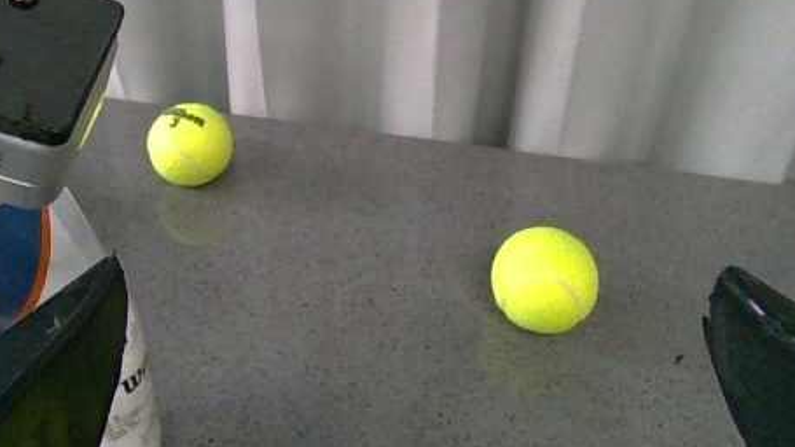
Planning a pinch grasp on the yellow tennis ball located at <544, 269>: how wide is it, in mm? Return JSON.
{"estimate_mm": 66}

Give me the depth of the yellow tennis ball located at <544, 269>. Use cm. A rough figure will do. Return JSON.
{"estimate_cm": 43}

